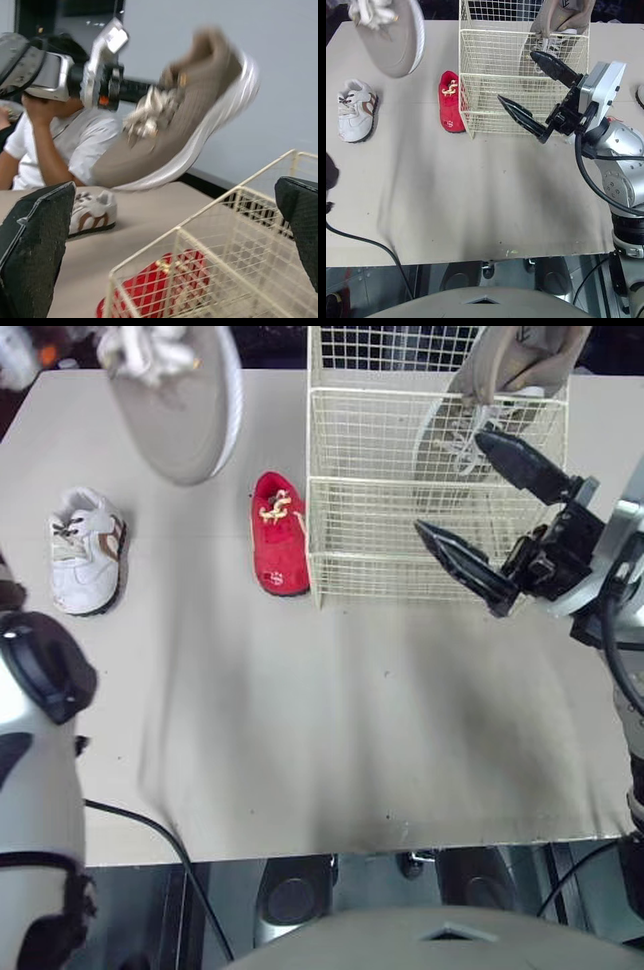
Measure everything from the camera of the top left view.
(1) Length of the straight line joining point (7, 250) and point (115, 27) (centimeters)?
Solution: 32.7
(2) How far into the scene is point (100, 176), counting from the camera (centimeters)?
Solution: 29.0
(3) Which of point (113, 91) and point (7, 250) is at the greater distance from the camera?
Solution: point (113, 91)
